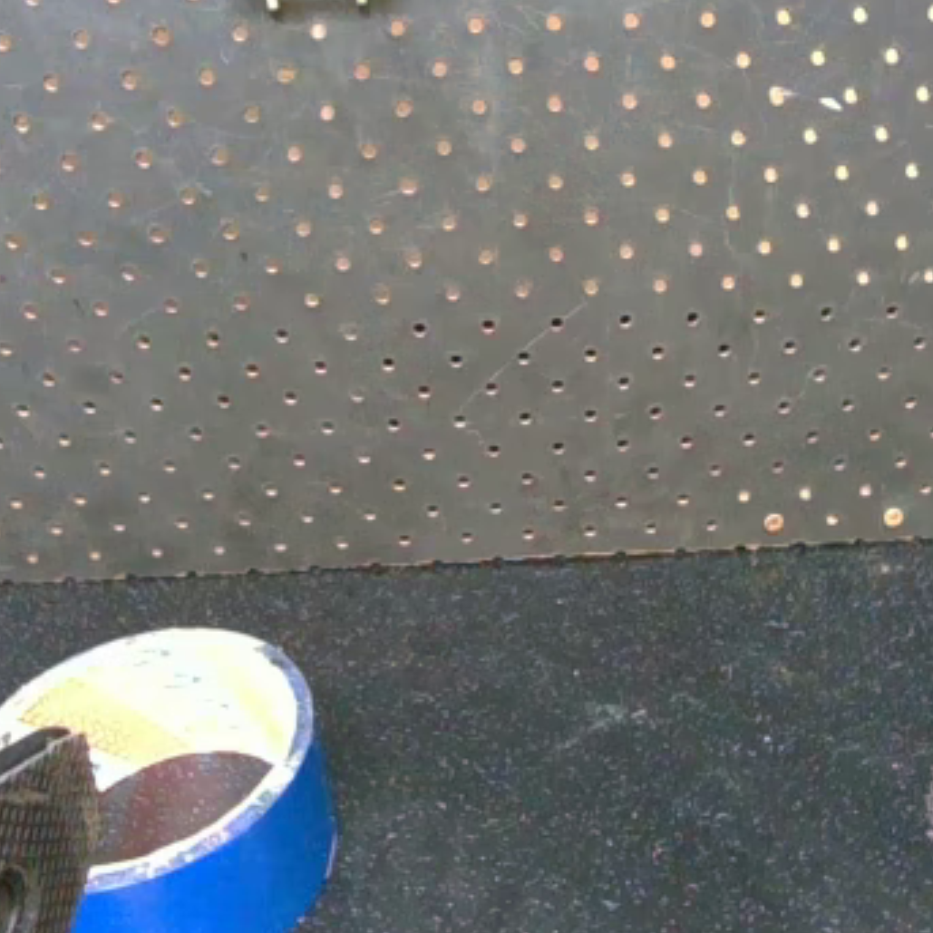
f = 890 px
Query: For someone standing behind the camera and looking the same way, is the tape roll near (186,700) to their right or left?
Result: left
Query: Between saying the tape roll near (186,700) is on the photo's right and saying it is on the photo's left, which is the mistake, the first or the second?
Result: the first
